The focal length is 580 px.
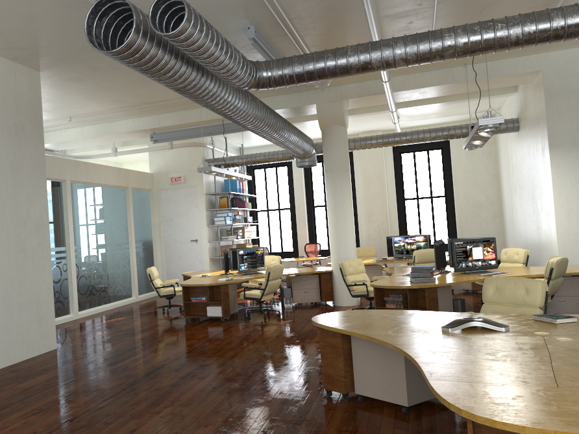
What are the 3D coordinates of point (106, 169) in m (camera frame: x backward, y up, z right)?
(-13.53, 1.17, -4.44)

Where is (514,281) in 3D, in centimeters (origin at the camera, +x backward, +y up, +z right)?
(-632, -65, 219)

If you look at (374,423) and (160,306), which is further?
(160,306)

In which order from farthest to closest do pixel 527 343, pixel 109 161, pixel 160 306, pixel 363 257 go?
1. pixel 109 161
2. pixel 363 257
3. pixel 160 306
4. pixel 527 343

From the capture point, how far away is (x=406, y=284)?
29.0 ft

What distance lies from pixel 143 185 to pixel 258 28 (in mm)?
8524

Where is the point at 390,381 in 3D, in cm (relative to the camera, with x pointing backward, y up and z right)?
(-535, -145, 86)

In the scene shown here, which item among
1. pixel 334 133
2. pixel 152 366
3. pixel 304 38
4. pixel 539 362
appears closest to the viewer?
pixel 539 362

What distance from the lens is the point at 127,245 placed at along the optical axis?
47.6 ft

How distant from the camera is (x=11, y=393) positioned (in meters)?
6.02

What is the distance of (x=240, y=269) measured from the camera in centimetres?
1205

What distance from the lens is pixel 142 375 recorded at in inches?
266

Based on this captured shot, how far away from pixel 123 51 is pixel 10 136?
383cm

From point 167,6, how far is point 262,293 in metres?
6.55

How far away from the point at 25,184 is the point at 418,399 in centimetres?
609

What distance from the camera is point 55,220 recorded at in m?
11.4

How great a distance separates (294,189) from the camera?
62.9 feet

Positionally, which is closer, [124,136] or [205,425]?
[205,425]

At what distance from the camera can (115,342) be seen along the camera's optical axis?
351 inches

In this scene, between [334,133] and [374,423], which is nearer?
[374,423]

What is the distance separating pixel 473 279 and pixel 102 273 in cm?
813

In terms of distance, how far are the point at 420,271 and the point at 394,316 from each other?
3221 mm

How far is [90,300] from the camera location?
41.1ft
